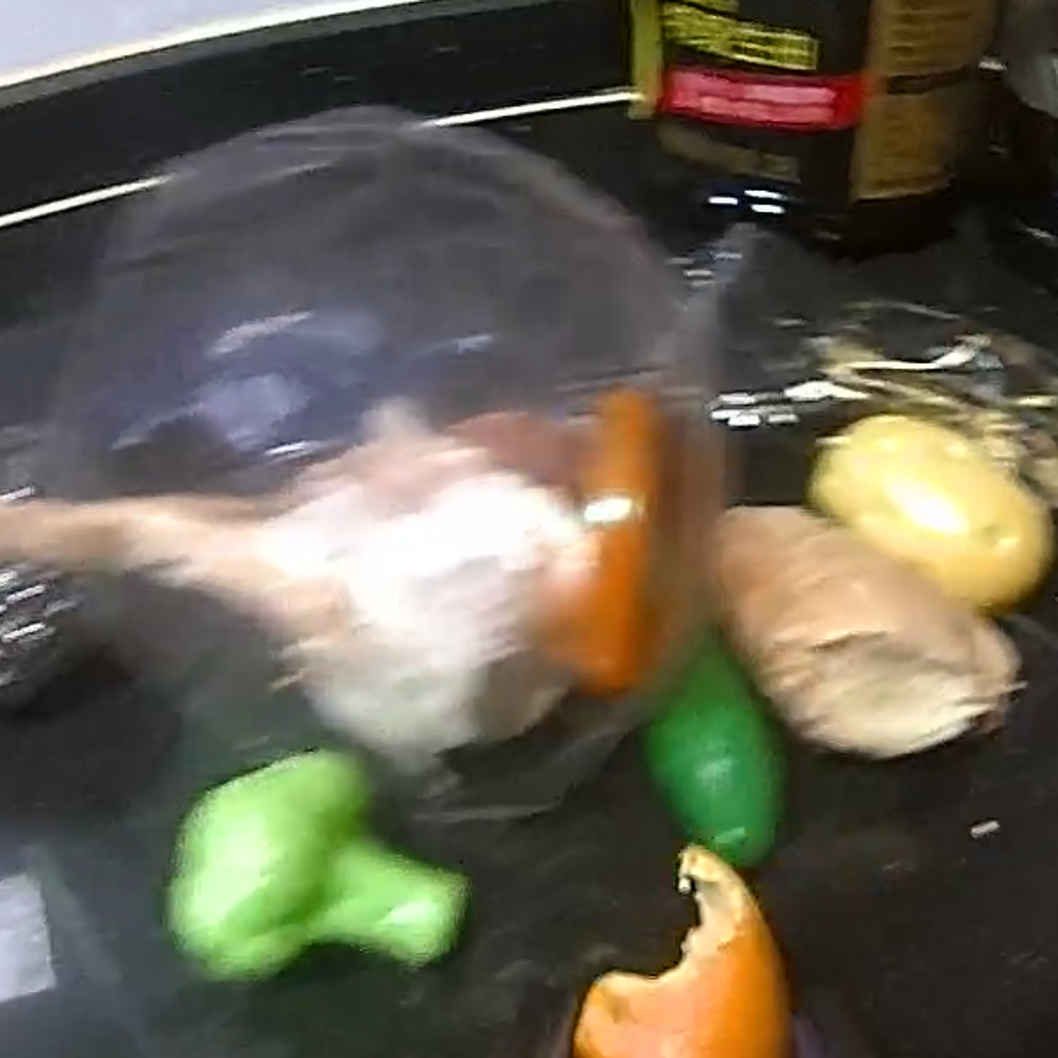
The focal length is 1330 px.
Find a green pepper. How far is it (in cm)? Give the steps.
Location: (713, 750)
Edge pixels: (657, 788), (770, 727)
Size in pixels = sqrt((770 - 657)^2 + (788 - 727)^2) = 128 px
Actual size: about 2.1 cm
Distance from the camera = focal length * actual size / size in pixels = 1330 * 2.1 / 128 = 21.8 cm
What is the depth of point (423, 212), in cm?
17.5
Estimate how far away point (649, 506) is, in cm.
18.7
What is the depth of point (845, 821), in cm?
22.4
